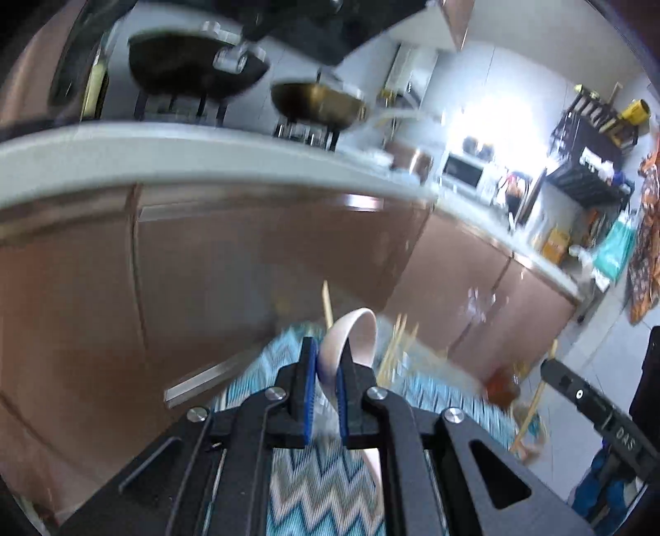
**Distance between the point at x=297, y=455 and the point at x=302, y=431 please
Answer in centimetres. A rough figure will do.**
about 31 centimetres

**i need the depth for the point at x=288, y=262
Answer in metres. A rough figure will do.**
about 0.44 metres

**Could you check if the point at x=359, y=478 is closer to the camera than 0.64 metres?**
yes

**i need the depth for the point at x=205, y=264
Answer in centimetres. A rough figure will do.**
about 29 centimetres

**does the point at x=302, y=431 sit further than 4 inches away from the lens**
no

